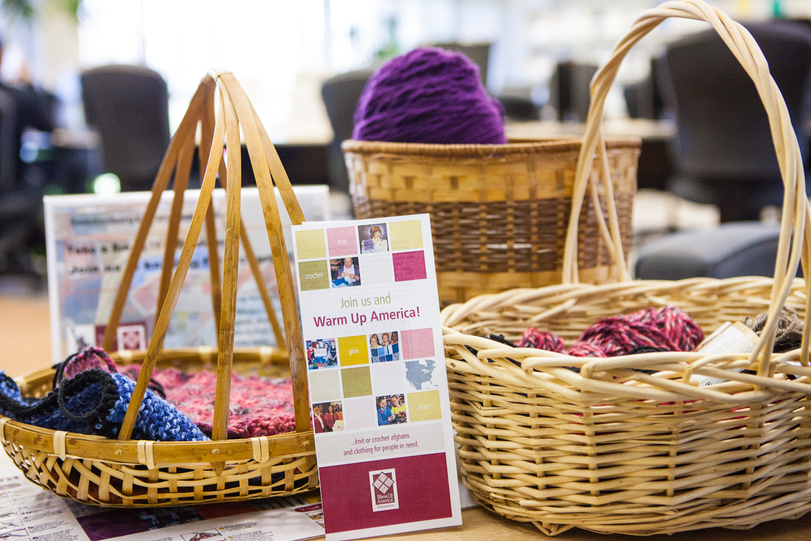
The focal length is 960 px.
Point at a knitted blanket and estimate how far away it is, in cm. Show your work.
Position in the image: (246, 400)
Edges: (119, 369), (295, 416)
Span in pixels = sqrt((295 - 119)^2 + (416 - 369)^2) = 182 px
Real span: about 14.8 cm
Distance from the camera = focal length * real span / span in pixels = 960 * 14.8 / 182 = 78.1 cm
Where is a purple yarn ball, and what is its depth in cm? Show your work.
Position in the image: (428, 103)
Edges: (360, 98), (503, 109)
Span in pixels = sqrt((503 - 360)^2 + (109 - 98)^2) = 143 px
Real span: about 13.6 cm
Distance from the camera = focal length * real span / span in pixels = 960 * 13.6 / 143 = 91.3 cm
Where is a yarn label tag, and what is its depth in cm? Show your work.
Position in the image: (726, 345)
Edges: (696, 379), (745, 325)
Span in pixels = sqrt((745 - 696)^2 + (379 - 325)^2) = 73 px
Real span: about 5.1 cm
Distance from the camera = focal length * real span / span in pixels = 960 * 5.1 / 73 = 67.1 cm
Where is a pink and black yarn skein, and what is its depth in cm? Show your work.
Position in the image: (625, 334)
Edges: (492, 337), (700, 327)
Span in pixels = sqrt((700 - 492)^2 + (337 - 327)^2) = 208 px
Real span: about 16.4 cm
Distance from the camera = focal length * real span / span in pixels = 960 * 16.4 / 208 = 75.7 cm
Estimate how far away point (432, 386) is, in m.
0.66
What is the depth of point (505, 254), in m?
0.88
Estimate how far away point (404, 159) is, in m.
0.87
